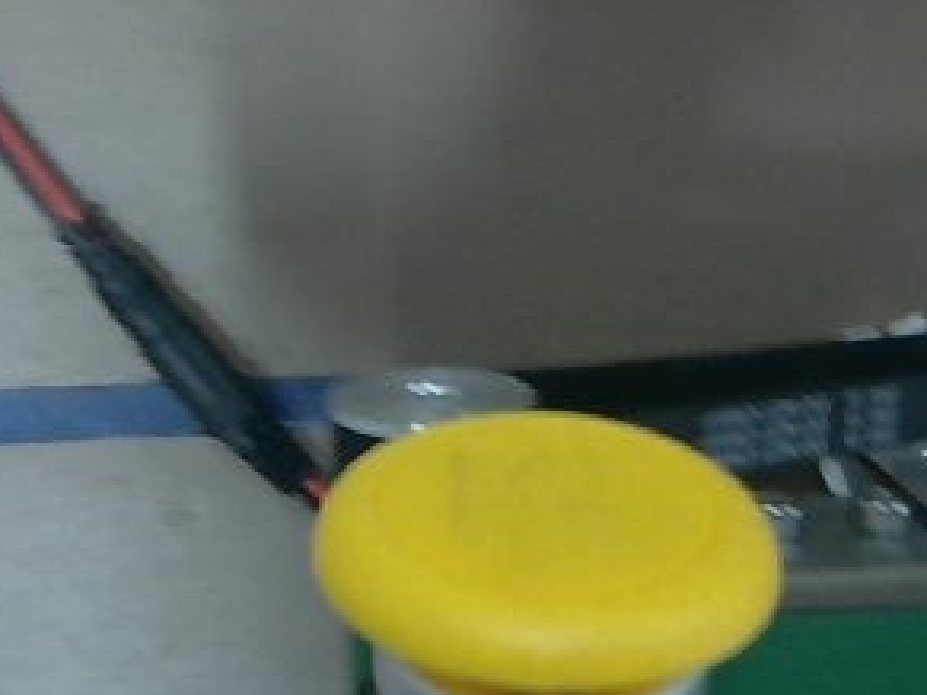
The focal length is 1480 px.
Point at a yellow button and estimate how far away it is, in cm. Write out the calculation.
Pixel: (546, 556)
Endpoints: (313, 561), (782, 561)
Span in pixels = 782 - 313 = 469 px
Physical span ≈ 4.4 cm
Depth = focal length × physical span / span in pixels = 1480 × 4.4 / 469 = 13.9 cm
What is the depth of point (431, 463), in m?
0.146
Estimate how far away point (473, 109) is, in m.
0.250
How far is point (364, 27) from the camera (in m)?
0.246
